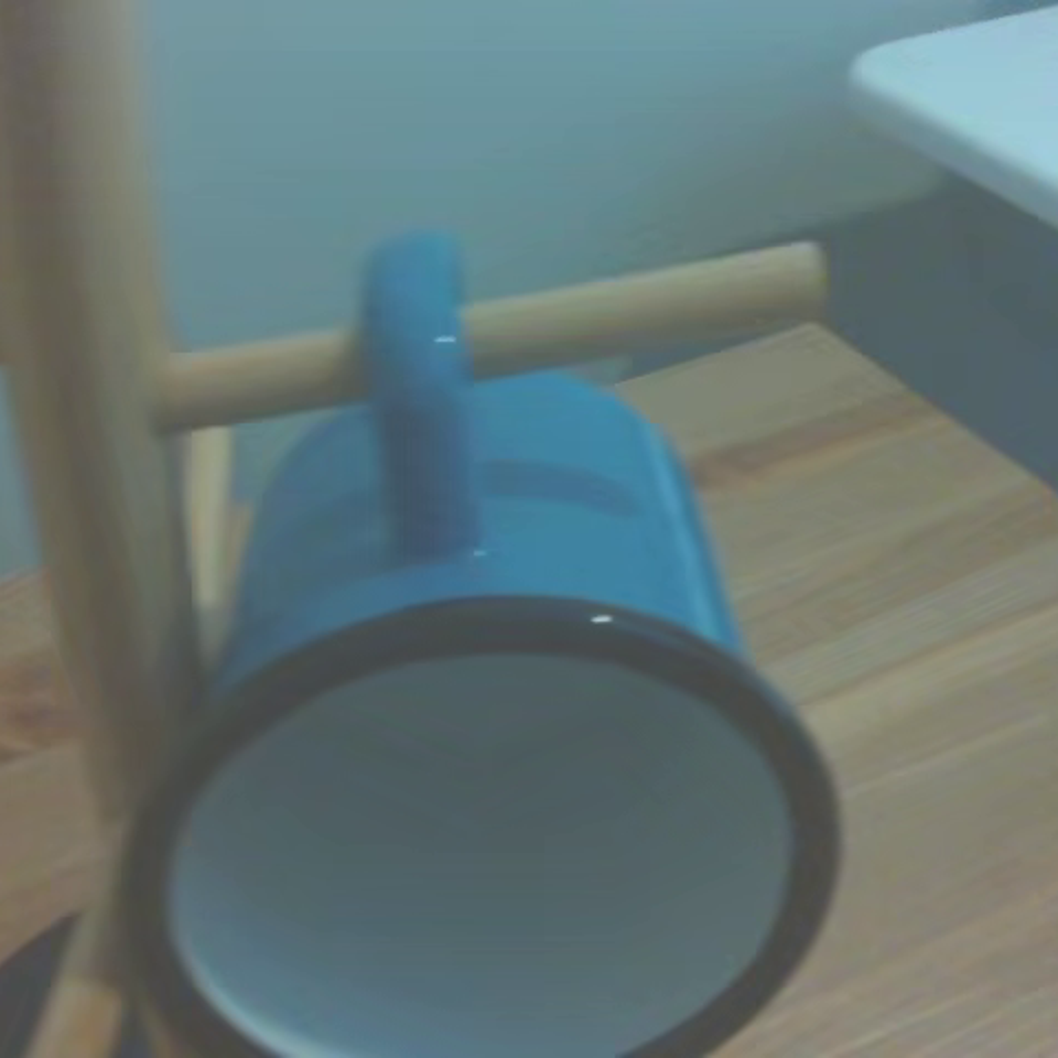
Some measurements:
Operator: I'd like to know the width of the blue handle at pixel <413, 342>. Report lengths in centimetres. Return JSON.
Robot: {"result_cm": 1.1}
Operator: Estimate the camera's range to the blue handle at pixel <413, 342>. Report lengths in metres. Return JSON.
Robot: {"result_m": 0.155}
